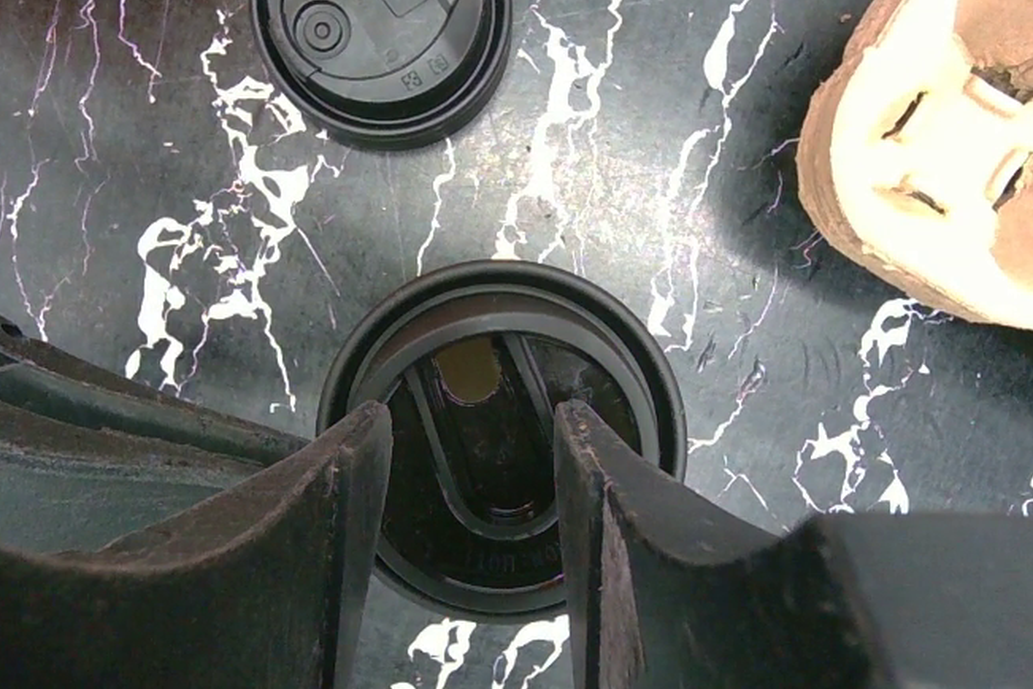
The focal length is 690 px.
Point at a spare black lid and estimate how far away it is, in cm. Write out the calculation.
Pixel: (384, 40)
Endpoints: (261, 48), (510, 48)
Span in the image = 510 - 261 = 249 px
Real span ≈ 8.5 cm
Depth = focal length × real span / span in the image = 690 × 8.5 / 249 = 23.6 cm
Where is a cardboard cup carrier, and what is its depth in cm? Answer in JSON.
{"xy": [1003, 154], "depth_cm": 23.1}
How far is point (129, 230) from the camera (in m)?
0.269
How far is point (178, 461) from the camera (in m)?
0.137
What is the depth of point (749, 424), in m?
0.276
